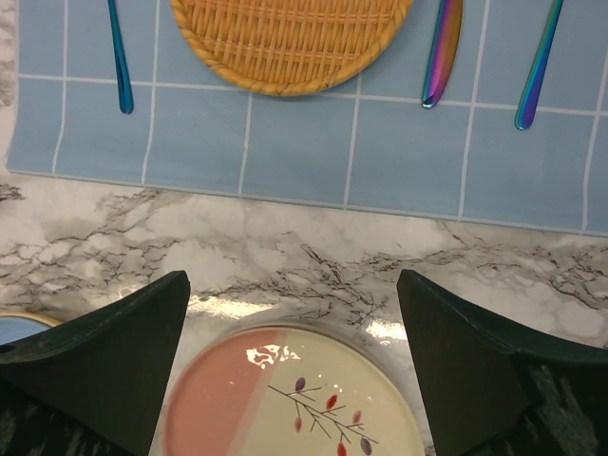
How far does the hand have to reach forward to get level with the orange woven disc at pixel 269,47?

8 inches

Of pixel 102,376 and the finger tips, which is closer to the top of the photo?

The finger tips

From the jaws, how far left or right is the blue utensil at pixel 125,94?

Left 6 inches

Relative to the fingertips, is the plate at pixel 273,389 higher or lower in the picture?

Lower

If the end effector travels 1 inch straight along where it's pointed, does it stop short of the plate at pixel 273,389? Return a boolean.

False

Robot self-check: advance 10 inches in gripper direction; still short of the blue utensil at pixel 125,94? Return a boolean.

False

